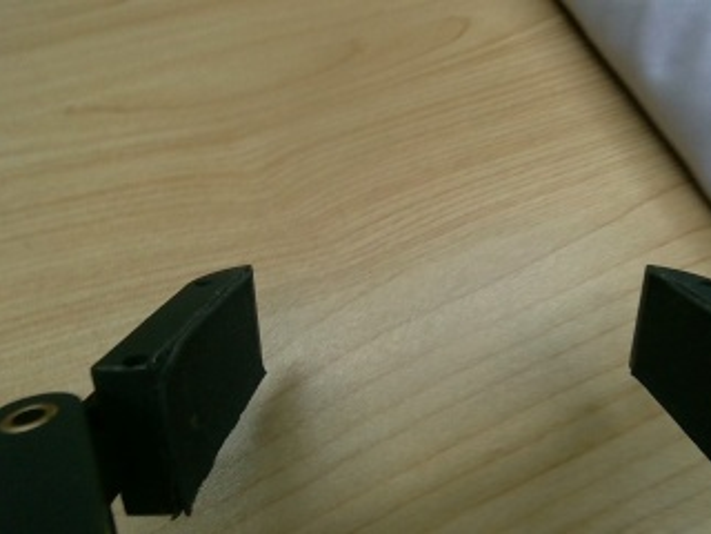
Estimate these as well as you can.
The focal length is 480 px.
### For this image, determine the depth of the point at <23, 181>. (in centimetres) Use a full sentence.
Seen from the camera, the point at <23, 181> lies at a depth of 14.8 centimetres.

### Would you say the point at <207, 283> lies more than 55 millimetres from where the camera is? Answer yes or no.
Yes.

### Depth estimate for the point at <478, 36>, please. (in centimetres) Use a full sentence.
Measured from the camera, the point at <478, 36> is 17.2 centimetres away.

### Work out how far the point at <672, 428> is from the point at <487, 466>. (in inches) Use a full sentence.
The distance from the point at <672, 428> to the point at <487, 466> is 1.7 inches.

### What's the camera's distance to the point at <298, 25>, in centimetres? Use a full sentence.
The camera sees the point at <298, 25> at a depth of 18.0 centimetres.

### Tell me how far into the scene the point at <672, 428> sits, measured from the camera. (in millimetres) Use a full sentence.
The point at <672, 428> is at a depth of 100 millimetres.

